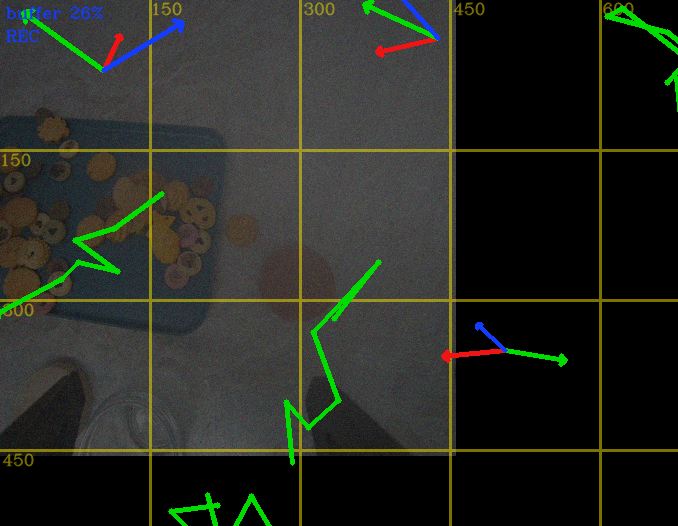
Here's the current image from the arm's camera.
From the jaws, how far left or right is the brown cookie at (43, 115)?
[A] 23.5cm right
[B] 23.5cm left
B
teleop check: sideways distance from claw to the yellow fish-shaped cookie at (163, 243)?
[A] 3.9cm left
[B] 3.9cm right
A
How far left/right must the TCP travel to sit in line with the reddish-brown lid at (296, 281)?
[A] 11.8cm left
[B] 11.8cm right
B
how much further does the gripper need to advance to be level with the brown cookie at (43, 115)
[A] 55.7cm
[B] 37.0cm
B
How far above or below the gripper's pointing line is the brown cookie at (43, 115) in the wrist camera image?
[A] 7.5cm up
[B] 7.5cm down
A
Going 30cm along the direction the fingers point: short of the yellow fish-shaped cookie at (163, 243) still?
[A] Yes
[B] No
B
